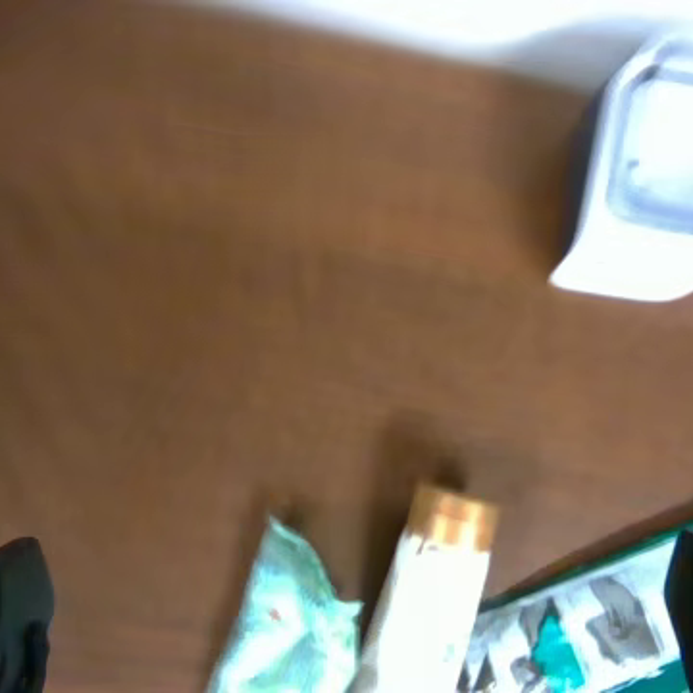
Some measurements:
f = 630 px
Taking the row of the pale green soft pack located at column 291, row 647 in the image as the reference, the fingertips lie above it.
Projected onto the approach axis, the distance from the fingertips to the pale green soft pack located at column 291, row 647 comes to 16.0 centimetres.
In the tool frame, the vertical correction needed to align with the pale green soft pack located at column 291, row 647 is 22.2 centimetres down.
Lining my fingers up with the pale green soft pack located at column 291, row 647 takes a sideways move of 3.9 centimetres to the left.
